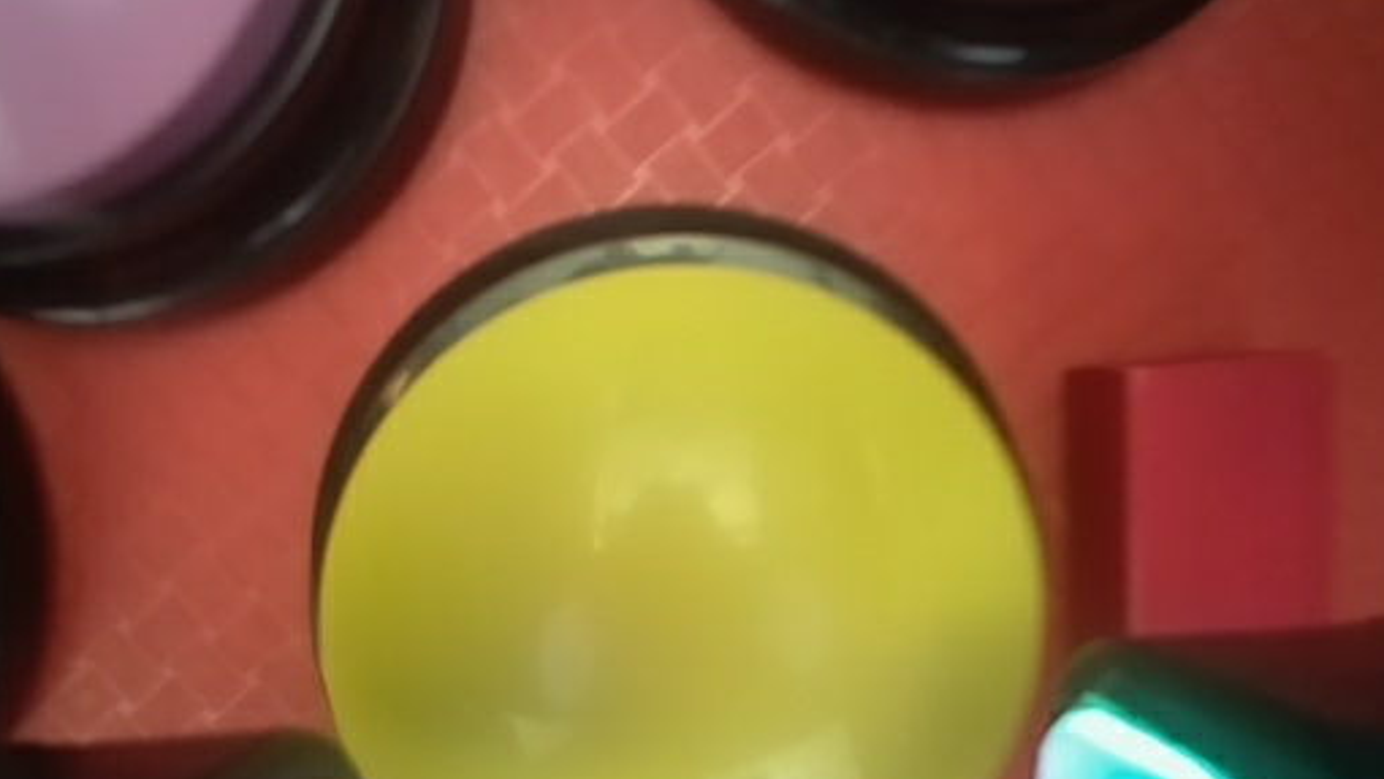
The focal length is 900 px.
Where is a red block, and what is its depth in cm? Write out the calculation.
Pixel: (1222, 492)
Edges: (1067, 498), (1331, 498)
Apparent size = 1331 − 1067 = 264 px
Physical size ≈ 3.2 cm
Distance = focal length × physical size ÷ apparent size = 900 × 3.2 ÷ 264 = 10.9 cm
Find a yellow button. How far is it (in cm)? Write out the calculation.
Pixel: (682, 609)
Edges: (316, 584), (1046, 584)
Apparent size = 1046 − 316 = 730 px
Physical size ≈ 7.0 cm
Distance = focal length × physical size ÷ apparent size = 900 × 7.0 ÷ 730 = 8.6 cm
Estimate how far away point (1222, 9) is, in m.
0.116
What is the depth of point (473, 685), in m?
0.083
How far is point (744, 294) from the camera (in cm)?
8.3
